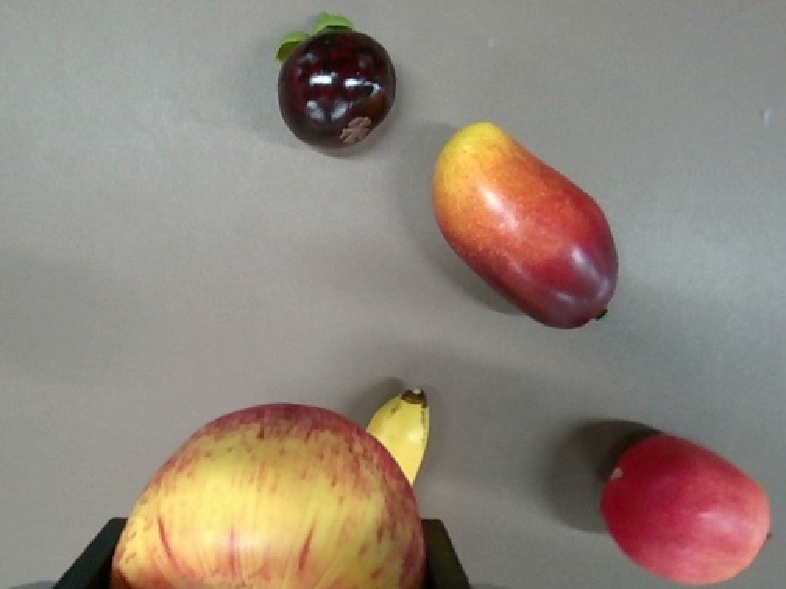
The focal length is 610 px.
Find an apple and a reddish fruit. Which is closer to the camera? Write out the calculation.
Apple: at (267, 580), depth ~ 11.2 cm
Reddish fruit: at (683, 510), depth ~ 30.8 cm
Comparison: 11.2 < 30.8
Answer: apple
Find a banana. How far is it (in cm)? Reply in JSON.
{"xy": [398, 424], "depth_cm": 34.6}
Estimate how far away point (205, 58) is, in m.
0.34
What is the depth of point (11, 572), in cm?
42.2
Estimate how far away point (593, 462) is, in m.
0.38
